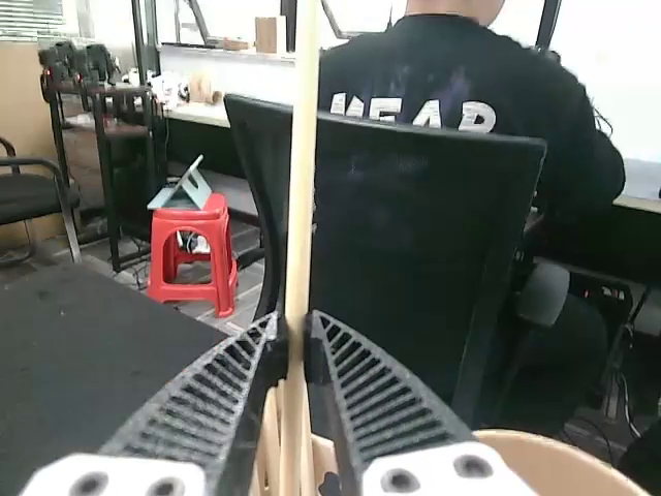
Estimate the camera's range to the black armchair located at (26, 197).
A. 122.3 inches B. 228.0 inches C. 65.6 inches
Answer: C
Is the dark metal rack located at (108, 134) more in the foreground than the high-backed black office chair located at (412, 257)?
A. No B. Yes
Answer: A
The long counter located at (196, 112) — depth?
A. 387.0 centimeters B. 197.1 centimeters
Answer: B
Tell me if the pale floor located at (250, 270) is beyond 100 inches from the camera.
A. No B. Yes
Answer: A
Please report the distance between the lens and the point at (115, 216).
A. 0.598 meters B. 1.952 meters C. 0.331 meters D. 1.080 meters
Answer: B
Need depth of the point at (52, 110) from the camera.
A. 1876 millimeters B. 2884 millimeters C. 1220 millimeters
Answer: A
